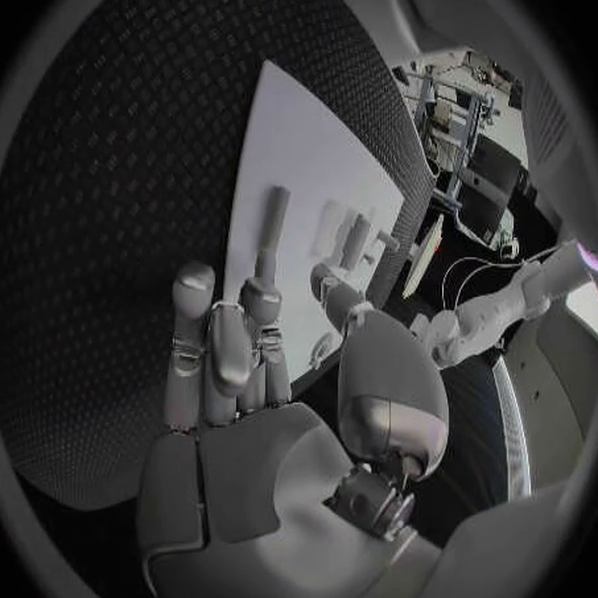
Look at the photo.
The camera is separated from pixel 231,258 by 13.9 centimeters.
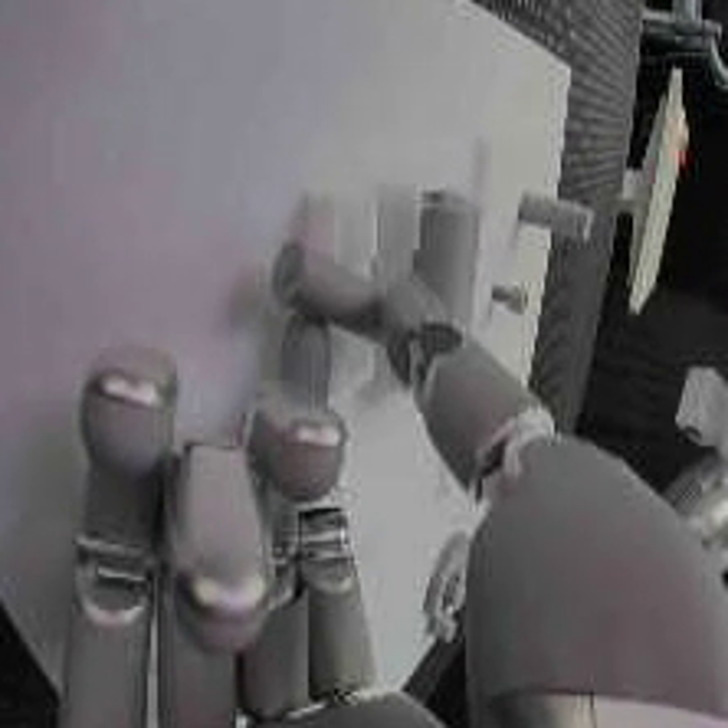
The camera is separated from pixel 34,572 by 8.6 centimeters.
